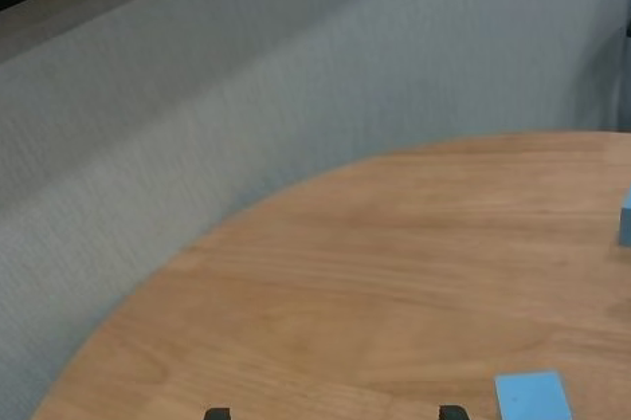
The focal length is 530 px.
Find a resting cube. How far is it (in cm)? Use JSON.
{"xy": [532, 401], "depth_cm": 24.9}
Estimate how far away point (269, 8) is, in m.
0.509
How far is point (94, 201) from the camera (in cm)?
44.4
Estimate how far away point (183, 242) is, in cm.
51.7
